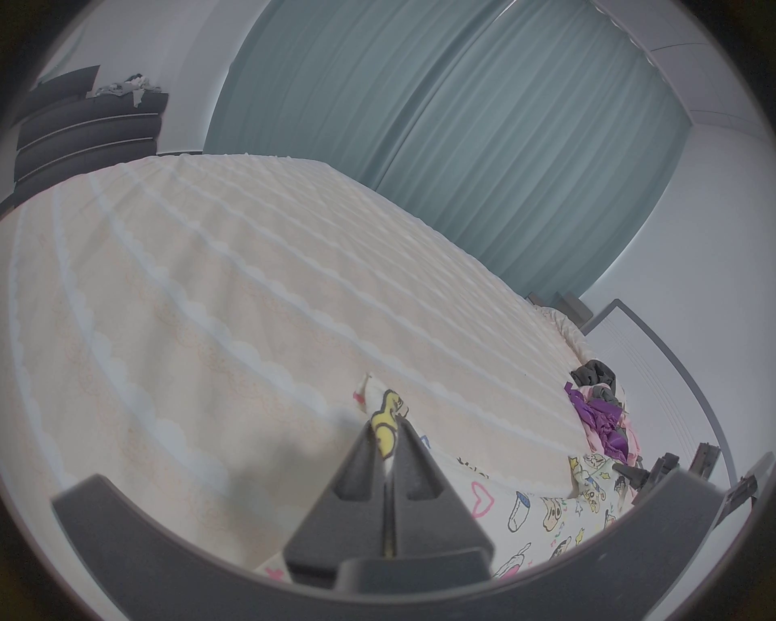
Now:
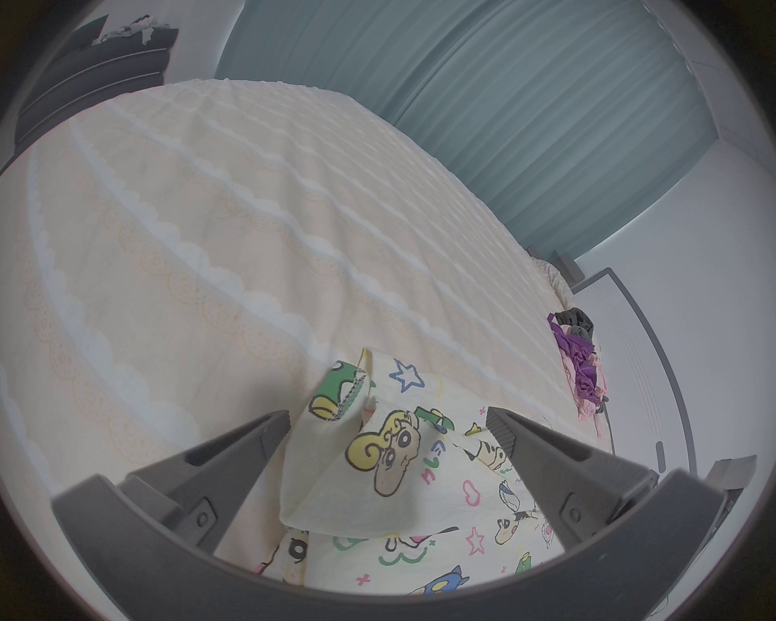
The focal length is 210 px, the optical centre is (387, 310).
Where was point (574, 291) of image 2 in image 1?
[585, 333]
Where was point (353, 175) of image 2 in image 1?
[278, 273]
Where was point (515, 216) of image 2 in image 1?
[511, 264]
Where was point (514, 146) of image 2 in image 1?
[499, 193]
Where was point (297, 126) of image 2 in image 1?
[228, 210]
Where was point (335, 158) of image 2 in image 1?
[260, 250]
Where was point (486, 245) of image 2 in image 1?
[481, 320]
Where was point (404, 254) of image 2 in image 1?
[330, 410]
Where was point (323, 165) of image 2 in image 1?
[234, 266]
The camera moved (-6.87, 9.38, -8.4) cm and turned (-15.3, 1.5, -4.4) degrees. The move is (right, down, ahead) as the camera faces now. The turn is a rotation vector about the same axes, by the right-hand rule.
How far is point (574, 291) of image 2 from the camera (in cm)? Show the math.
Match in image 1: (585, 333)
Lens distortion: too large to triangulate
Depth by eye ≈ 126.0 cm
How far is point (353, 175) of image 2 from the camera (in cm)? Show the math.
Match in image 1: (278, 273)
Lens distortion: too large to triangulate
Depth by eye ≈ 27.4 cm
